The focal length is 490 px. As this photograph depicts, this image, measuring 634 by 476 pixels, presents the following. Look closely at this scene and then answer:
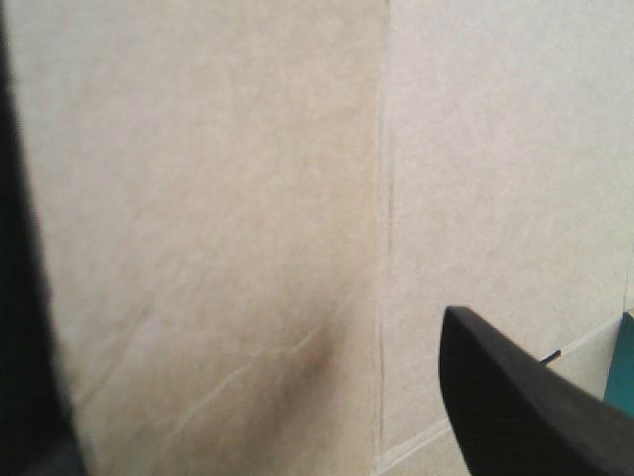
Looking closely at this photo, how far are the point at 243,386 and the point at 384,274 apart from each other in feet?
0.190

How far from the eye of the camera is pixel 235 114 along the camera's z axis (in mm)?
120

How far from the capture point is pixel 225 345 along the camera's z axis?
0.135 meters

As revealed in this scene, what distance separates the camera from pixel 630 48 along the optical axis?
0.209 meters

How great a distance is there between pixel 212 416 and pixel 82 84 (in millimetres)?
94

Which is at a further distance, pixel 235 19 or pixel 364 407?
pixel 364 407

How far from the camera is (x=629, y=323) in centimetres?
28.0

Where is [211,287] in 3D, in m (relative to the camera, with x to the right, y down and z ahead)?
(-0.027, 0.019, 0.129)

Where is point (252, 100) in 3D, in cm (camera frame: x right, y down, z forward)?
(-1.5, -2.8, 12.1)

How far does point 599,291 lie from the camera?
257 mm

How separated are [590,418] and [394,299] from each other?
0.099 m

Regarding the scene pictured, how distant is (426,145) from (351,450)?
0.370 feet

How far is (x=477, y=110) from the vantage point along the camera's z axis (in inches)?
6.61

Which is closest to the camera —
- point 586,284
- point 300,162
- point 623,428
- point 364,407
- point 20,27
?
point 623,428

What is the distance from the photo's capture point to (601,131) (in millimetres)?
215

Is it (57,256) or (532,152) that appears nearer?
(57,256)

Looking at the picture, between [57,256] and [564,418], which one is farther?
[57,256]

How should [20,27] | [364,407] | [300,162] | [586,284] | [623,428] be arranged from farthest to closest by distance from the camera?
[586,284], [364,407], [300,162], [20,27], [623,428]

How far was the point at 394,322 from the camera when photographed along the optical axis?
0.174 metres

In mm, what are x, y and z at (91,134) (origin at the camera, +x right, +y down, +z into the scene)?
(-46, -17, 103)

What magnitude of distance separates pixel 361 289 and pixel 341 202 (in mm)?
32

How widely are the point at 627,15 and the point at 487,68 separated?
0.281 ft

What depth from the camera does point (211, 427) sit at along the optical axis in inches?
5.49
